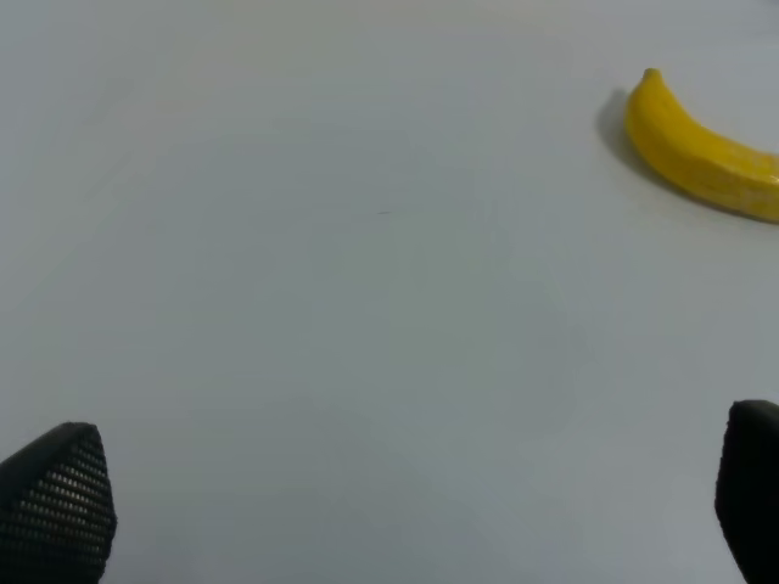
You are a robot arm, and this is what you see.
How should I move, left or right, to get my gripper in line with the banana?
right
remaining fingertip advance to the banana in inches? No need to be exact.
13
